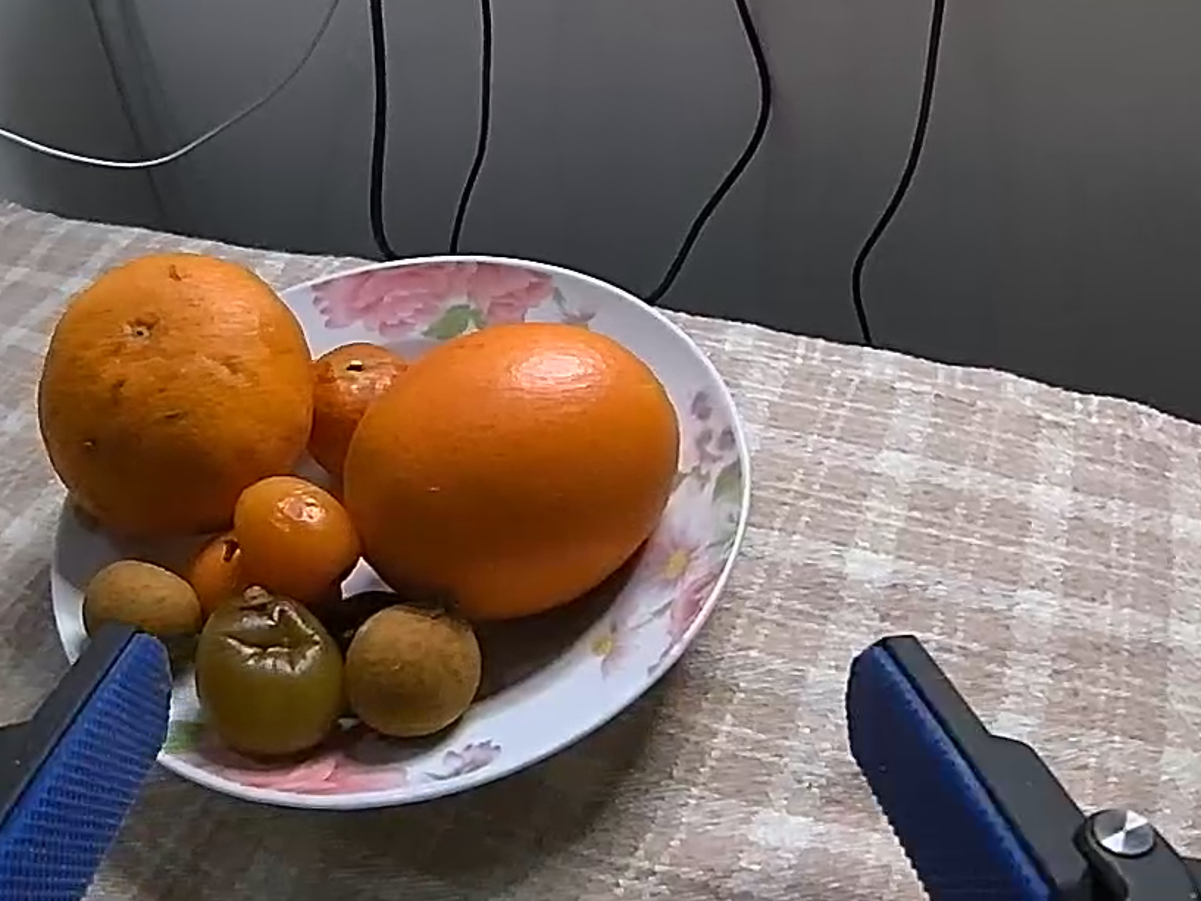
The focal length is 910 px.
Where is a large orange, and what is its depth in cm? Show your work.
Position in the image: (513, 468)
Edge pixels: (359, 527), (674, 410)
Size in the image = √((674 − 359)² + (527 − 410)²) = 336 px
Real size ≈ 7.1 cm
Distance from the camera = focal length × real size / size in the image = 910 × 7.1 / 336 = 19.2 cm
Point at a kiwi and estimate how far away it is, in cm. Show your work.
Position in the image: (416, 668)
Edge pixels: (346, 671), (481, 671)
Size in the image = 481 − 346 = 135 px
Real size ≈ 2.7 cm
Distance from the camera = focal length × real size / size in the image = 910 × 2.7 / 135 = 18.2 cm
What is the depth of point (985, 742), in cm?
8.2
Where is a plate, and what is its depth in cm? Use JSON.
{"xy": [563, 673], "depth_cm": 18.5}
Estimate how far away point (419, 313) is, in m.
0.282
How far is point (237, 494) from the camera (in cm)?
20.6
